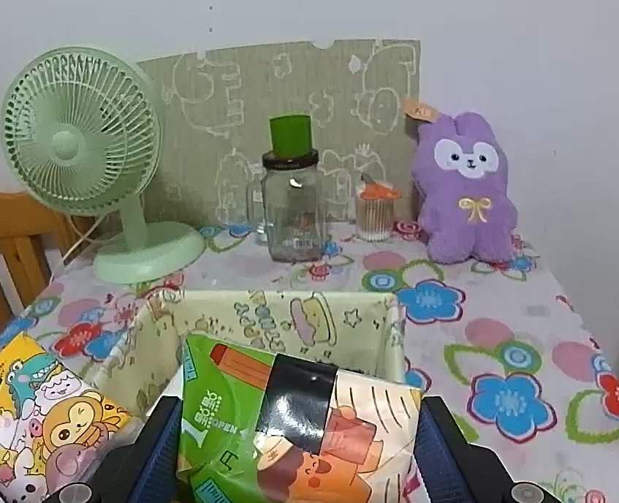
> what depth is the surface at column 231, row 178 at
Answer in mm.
703 mm
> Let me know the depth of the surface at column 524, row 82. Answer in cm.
59.6 cm
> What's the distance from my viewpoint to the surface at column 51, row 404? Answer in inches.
4.7 in
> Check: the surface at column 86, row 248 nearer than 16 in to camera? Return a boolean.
false
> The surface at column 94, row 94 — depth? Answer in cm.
43.0 cm
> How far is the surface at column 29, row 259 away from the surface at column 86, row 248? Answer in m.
0.173 m
